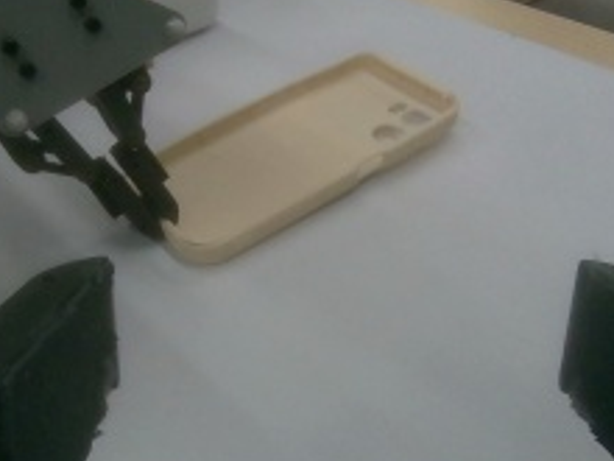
How far does the camera sit from point (166, 104)? Measure in mm. Tell me briefly.
Answer:
Approximately 358 millimetres.
depth of point (595, 250)
Measure in mm. Tell me briefly.
Answer:
271 millimetres.
For point (26, 40) and point (286, 264), whose distance to the camera is larger? Answer in a sentence.
Answer:
That would be point (286, 264).
Can you tell how far point (598, 177) is from the camera? Measure in mm. Tell me briefly.
Answer:
Around 309 millimetres.
Point (311, 20) or point (60, 90), farther from camera? Answer in a sentence.
Answer:
That's point (311, 20).
Based on this photo, what's the distance between point (595, 250) and point (60, 90)? Measure in mm. Tell me briefly.
Answer:
Somewhere around 227 millimetres.
